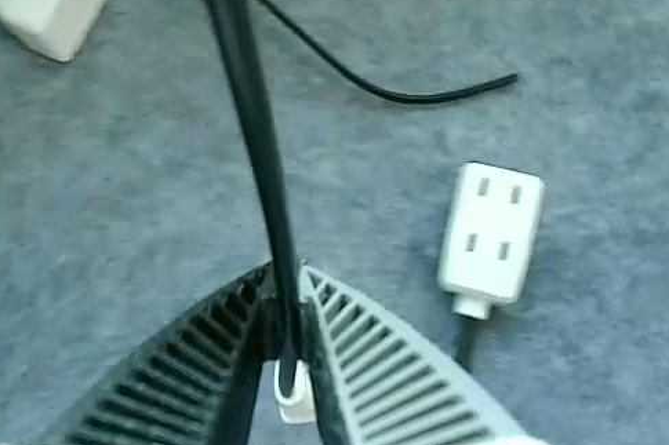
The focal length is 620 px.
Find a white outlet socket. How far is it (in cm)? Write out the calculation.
Pixel: (493, 233)
Edge pixels: (471, 317), (504, 168)
Apparent span = √((504 - 471)² + (317 - 168)²) = 153 px
True span ≈ 5.7 cm
Distance from the camera = focal length · true span / apparent span = 620 · 5.7 / 153 = 23.1 cm
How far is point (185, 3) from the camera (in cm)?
28.5
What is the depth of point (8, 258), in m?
0.259
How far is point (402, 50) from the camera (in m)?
0.272
